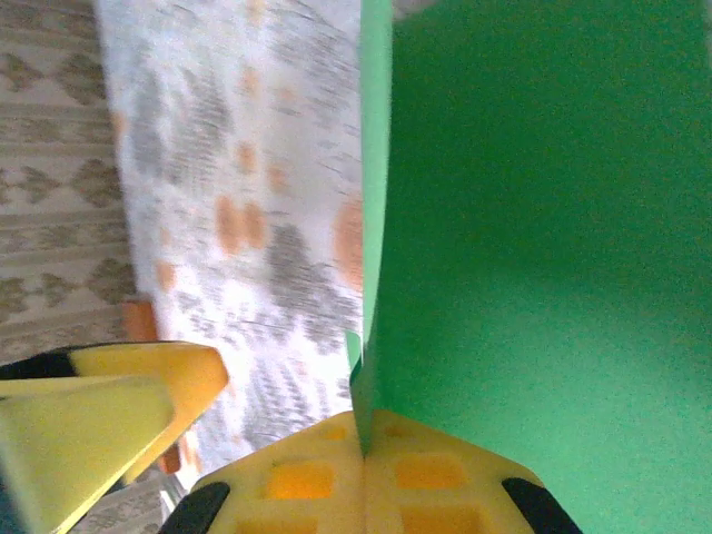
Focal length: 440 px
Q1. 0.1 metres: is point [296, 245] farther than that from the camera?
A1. yes

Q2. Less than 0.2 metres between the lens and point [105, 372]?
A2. yes

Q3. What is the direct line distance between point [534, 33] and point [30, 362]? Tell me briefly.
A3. 0.213 metres or so.

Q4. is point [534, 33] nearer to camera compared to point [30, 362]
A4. yes

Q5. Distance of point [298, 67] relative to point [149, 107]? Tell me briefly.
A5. It comes to 0.280 metres.

